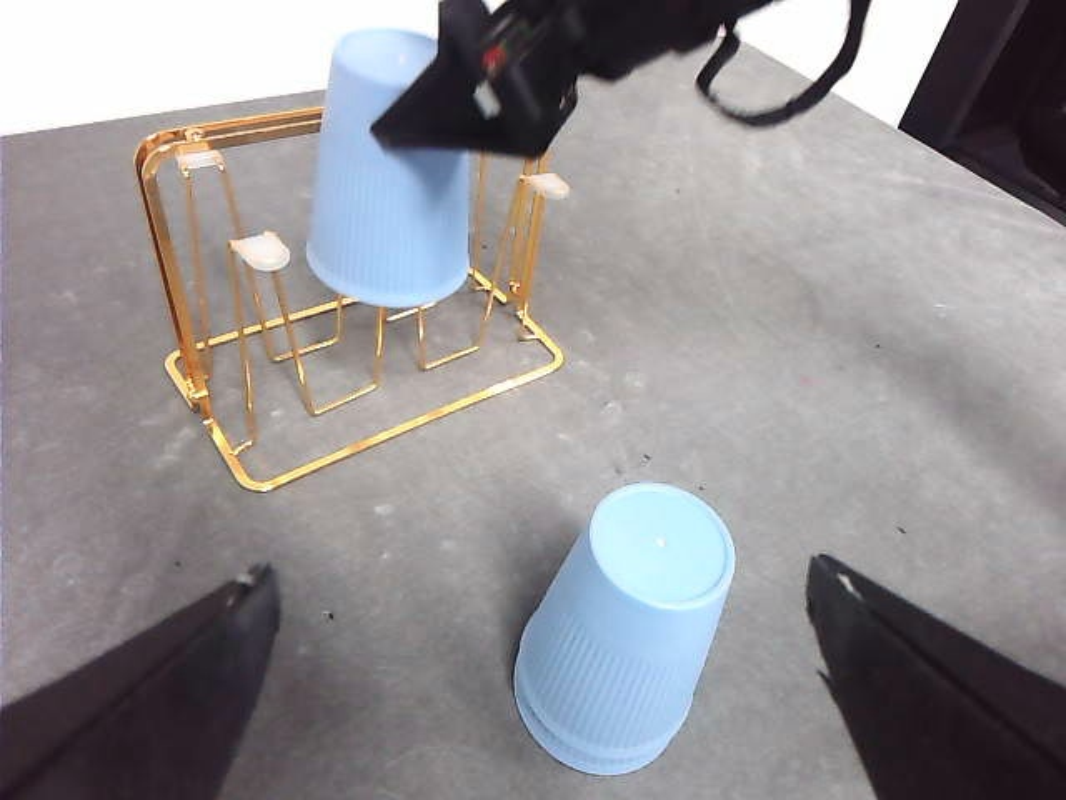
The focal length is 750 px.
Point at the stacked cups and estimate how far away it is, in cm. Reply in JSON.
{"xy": [630, 625], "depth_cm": 27.9}
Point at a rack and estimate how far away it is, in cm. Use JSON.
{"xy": [317, 357], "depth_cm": 50.0}
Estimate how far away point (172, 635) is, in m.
0.097
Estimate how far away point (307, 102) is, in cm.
73.2
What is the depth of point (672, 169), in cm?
75.7
